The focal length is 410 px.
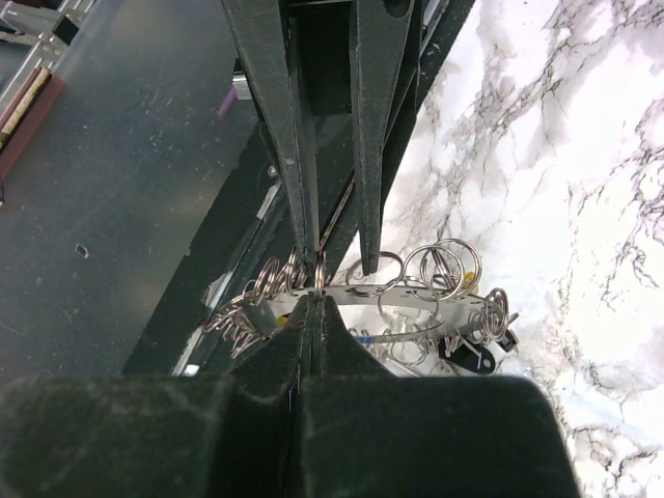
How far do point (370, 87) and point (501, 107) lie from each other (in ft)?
0.908

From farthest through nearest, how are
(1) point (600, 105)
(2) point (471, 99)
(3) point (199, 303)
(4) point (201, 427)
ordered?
(3) point (199, 303) > (2) point (471, 99) > (1) point (600, 105) > (4) point (201, 427)

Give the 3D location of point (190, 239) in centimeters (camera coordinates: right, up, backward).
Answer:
(-14.6, 1.2, -41.2)

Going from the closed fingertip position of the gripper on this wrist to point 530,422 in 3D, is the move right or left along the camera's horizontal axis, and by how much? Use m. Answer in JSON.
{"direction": "right", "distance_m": 0.021}

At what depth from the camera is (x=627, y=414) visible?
26.0cm

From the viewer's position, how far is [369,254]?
13.5cm

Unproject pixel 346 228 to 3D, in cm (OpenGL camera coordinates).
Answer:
(1.0, 2.0, -36.6)

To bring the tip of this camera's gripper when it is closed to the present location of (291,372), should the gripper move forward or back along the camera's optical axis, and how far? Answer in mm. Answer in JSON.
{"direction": "back", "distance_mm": 68}

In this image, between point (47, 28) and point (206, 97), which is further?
point (47, 28)

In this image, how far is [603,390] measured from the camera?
0.268m

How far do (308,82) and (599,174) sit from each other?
0.842 ft

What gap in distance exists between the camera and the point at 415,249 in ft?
1.104

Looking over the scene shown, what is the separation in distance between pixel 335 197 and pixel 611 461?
28.2cm

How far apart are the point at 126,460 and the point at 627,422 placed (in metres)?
0.320

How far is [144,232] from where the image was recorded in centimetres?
43.4

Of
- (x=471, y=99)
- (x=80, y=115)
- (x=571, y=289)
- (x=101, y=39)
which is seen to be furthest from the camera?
(x=101, y=39)

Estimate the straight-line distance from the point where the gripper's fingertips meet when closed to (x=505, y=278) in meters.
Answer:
0.209

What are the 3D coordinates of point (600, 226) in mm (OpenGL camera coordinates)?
(196, 18, -298)

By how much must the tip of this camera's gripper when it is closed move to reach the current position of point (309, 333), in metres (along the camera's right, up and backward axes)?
(-0.001, -0.002, 0.041)

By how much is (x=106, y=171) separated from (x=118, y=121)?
6.9 cm

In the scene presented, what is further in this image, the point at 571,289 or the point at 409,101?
the point at 571,289

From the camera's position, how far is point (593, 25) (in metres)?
0.346

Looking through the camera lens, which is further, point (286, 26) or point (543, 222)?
point (543, 222)

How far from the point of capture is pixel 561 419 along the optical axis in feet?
0.887

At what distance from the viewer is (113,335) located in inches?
16.02

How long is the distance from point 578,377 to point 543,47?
0.278 metres

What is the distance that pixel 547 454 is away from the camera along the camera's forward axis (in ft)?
0.099
